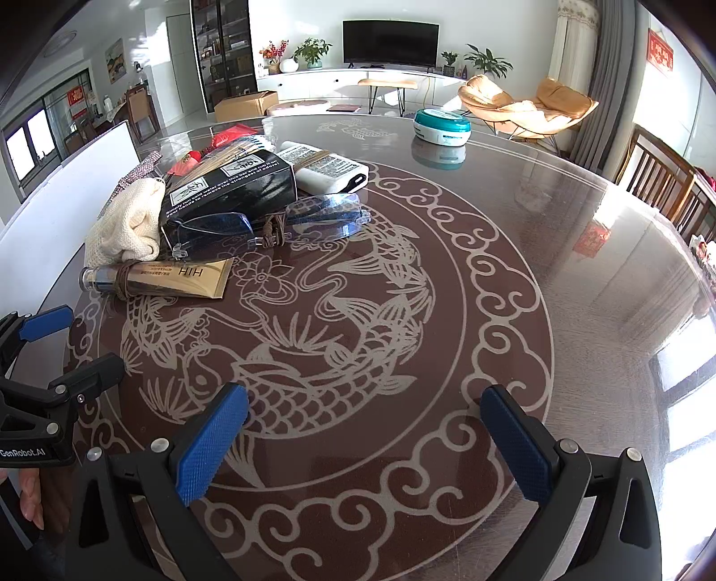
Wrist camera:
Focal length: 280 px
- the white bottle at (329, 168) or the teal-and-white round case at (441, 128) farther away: teal-and-white round case
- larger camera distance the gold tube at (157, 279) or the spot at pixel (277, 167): spot at pixel (277, 167)
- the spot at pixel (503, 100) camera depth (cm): 128.7
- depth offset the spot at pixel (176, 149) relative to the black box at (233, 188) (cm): 18.6
